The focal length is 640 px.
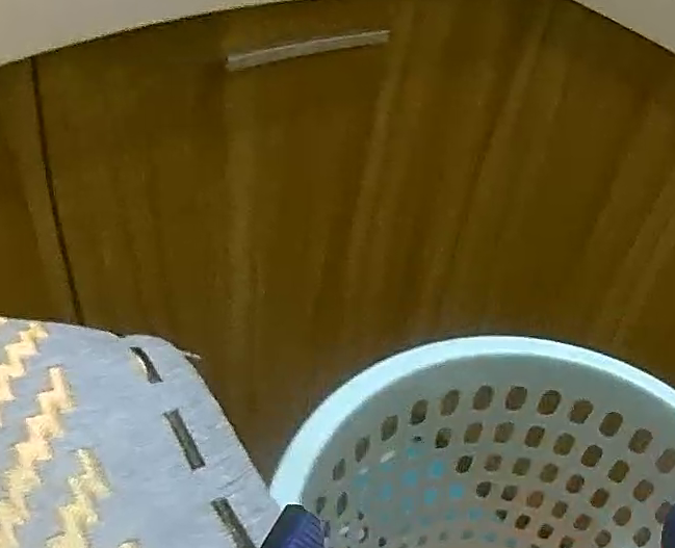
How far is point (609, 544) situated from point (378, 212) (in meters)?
0.392

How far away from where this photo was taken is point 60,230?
1.395ft

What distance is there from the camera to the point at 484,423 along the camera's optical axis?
376 mm

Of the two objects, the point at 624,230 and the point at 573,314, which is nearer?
the point at 624,230

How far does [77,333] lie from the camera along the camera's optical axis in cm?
25.6

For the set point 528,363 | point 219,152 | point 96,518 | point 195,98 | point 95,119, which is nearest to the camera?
point 96,518

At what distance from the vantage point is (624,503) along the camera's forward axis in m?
0.362

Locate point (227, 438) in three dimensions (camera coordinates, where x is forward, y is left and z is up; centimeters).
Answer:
(22.6, 4.2, -5.8)

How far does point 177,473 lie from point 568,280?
54.9cm

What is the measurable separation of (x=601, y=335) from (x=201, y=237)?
427 millimetres

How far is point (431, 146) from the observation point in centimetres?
63.5

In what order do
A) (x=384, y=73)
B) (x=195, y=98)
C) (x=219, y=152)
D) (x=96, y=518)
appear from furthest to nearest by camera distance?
(x=384, y=73) > (x=219, y=152) > (x=195, y=98) > (x=96, y=518)

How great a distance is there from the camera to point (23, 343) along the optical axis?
241 millimetres

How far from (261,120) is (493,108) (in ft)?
0.918

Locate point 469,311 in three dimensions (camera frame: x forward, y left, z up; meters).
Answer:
(0.814, -0.170, -0.048)

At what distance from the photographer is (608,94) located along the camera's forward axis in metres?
0.542

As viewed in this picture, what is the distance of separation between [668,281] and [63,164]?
0.529m

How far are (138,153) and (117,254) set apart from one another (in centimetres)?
8.2

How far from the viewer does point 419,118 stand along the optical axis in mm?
596

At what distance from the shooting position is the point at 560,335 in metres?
0.697

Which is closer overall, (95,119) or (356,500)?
(356,500)

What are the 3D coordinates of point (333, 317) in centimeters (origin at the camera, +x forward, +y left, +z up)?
(70.6, 0.5, -4.8)

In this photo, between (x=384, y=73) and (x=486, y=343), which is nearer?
(x=486, y=343)
